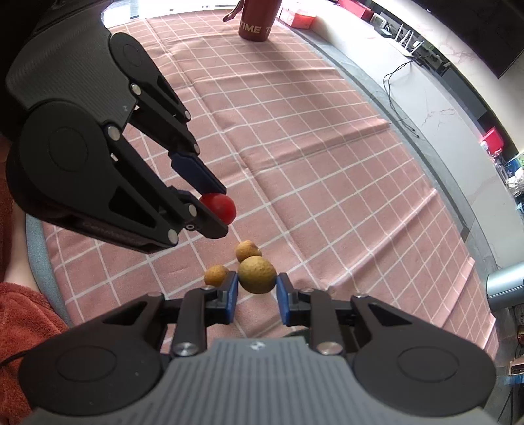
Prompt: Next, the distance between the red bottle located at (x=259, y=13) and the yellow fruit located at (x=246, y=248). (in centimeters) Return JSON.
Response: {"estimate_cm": 46.9}

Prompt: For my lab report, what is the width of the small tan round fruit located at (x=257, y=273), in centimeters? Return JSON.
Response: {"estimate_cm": 2.2}

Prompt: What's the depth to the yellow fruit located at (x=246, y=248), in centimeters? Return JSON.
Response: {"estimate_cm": 22.8}

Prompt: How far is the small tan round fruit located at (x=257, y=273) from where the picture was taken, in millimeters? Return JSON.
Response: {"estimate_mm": 137}

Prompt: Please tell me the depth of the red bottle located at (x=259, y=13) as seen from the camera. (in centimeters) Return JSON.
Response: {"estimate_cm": 36.7}

